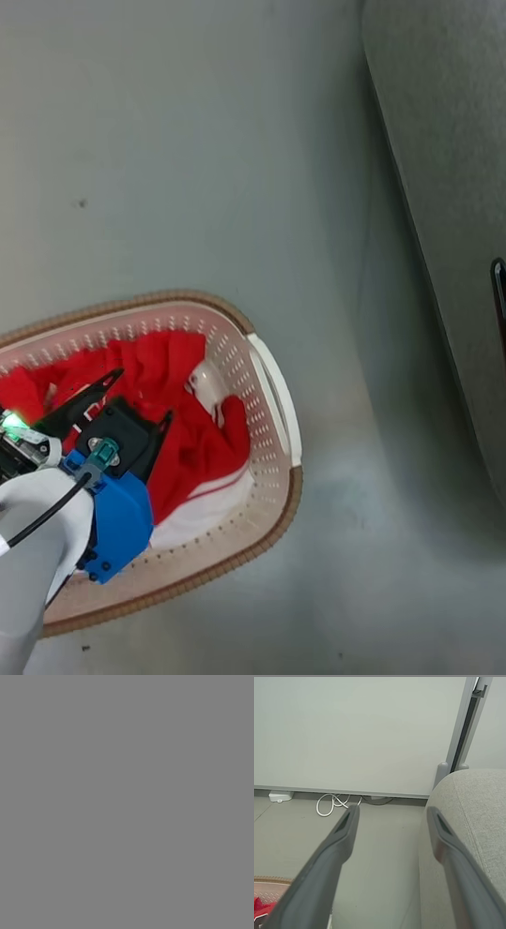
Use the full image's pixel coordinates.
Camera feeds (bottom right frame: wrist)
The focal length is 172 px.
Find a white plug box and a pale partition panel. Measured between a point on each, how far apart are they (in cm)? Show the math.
White plug box: pixel (280, 795), depth: about 78.9 cm
Pale partition panel: pixel (329, 730), depth: about 60.2 cm
Offset in the image plane: about 37.5 cm
Depth offset = 78.9 - 60.2 = 18.7 cm
Straight-line distance = sqrt(offset in the image plane^2 + depth offset^2) = sqrt(37.5^2 + 18.7^2) = 41.9 cm
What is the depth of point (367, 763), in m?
0.68
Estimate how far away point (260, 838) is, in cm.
62.3
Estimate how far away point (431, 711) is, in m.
0.56
